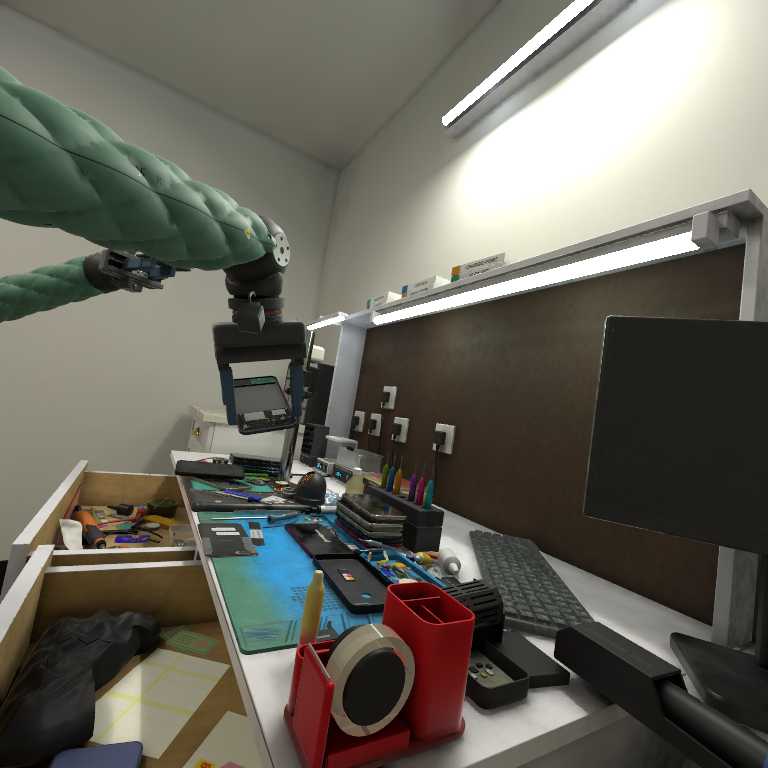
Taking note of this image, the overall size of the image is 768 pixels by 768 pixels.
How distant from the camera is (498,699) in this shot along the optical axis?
34.9 cm

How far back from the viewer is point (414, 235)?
5.294 feet

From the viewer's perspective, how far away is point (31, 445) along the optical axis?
179.0 cm

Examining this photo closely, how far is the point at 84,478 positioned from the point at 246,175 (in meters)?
1.862

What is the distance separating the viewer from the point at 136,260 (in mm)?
788

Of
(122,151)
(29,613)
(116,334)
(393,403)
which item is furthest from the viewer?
(116,334)

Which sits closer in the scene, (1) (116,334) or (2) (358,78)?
(2) (358,78)

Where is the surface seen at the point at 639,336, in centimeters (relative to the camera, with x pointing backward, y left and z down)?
(-51.6, -33.3, -6.2)

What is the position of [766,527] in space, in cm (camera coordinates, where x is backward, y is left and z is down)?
(-44.3, -42.8, 16.1)

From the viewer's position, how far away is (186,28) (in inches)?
66.79

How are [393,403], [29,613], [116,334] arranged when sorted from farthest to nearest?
[116,334], [393,403], [29,613]

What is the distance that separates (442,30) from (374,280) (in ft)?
3.205

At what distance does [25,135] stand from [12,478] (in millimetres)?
2176

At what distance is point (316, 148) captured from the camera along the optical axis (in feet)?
7.714

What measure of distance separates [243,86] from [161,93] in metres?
0.451

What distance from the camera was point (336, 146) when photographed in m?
2.305

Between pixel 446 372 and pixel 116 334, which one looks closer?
pixel 446 372

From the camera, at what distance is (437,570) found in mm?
631

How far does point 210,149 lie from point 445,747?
2.616 meters

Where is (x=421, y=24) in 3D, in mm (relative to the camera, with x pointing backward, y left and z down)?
(-1519, -144, -1380)

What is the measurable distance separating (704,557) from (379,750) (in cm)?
61.8

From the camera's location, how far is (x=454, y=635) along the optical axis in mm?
304

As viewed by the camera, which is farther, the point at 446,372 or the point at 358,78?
the point at 358,78
